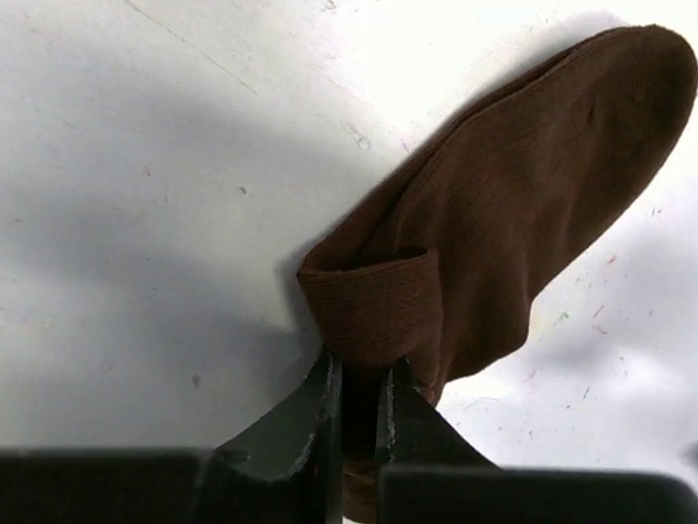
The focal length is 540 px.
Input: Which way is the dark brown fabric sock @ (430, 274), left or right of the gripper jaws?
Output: The dark brown fabric sock @ (430, 274) lies to the gripper's right.
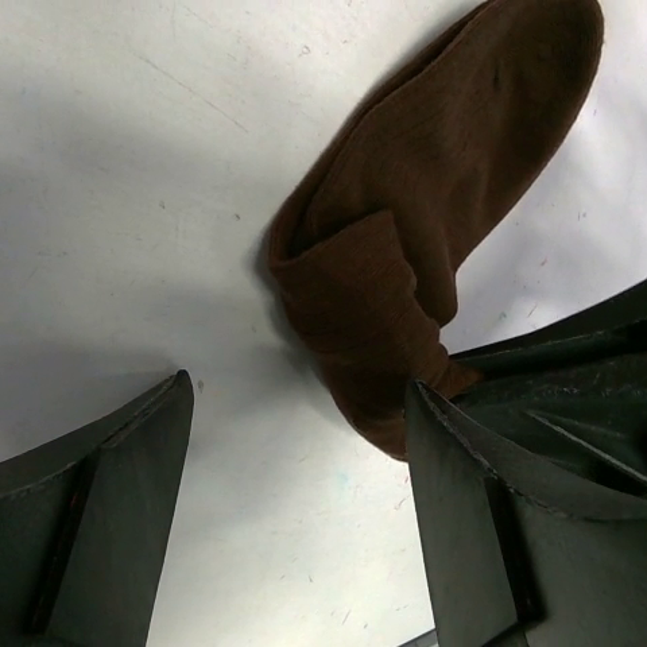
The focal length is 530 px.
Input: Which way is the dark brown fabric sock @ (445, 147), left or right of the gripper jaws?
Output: The dark brown fabric sock @ (445, 147) lies to the gripper's right.
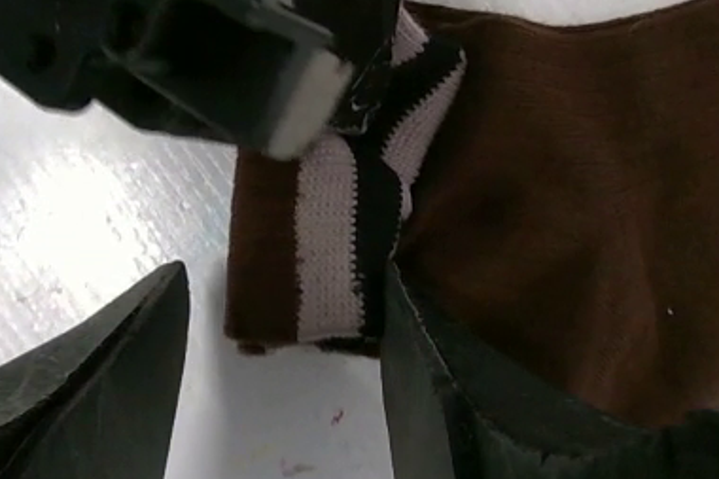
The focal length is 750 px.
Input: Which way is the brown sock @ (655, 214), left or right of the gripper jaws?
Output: The brown sock @ (655, 214) lies to the gripper's right.
